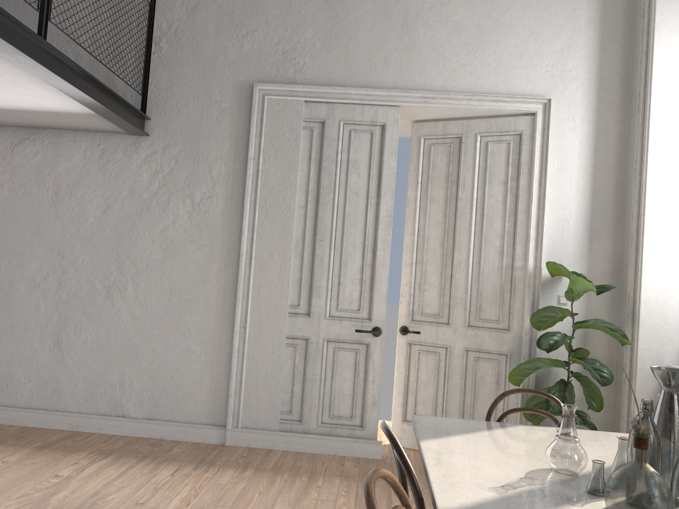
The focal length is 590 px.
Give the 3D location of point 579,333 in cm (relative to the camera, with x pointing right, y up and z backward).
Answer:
(186, -57, -457)

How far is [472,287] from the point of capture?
4833mm

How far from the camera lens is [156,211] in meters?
4.84

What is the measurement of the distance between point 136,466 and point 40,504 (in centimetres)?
80

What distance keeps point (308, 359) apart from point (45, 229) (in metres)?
2.44

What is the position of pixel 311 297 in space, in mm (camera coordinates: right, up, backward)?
(-222, -304, -4735)

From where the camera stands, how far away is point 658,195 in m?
4.23

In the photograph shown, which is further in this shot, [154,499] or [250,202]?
[250,202]

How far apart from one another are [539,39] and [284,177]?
232 centimetres

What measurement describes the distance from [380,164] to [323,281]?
1.06 metres

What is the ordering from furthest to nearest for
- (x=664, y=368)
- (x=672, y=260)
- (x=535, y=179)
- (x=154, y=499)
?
(x=535, y=179) → (x=672, y=260) → (x=154, y=499) → (x=664, y=368)

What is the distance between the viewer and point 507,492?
1.70 meters

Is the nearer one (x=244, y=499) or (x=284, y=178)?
(x=244, y=499)

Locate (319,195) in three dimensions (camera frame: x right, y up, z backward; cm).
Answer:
(-16, 52, -478)

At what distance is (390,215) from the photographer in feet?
15.5

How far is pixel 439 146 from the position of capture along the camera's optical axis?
199 inches

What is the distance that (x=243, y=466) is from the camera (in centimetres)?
419

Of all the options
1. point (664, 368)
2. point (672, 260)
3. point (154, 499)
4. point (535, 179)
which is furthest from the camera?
point (535, 179)

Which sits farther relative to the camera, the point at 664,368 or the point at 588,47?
the point at 588,47

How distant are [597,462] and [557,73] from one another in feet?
12.2

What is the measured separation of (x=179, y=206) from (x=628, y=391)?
12.2 ft

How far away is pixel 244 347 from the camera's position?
473 centimetres

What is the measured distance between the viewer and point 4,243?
16.1 feet
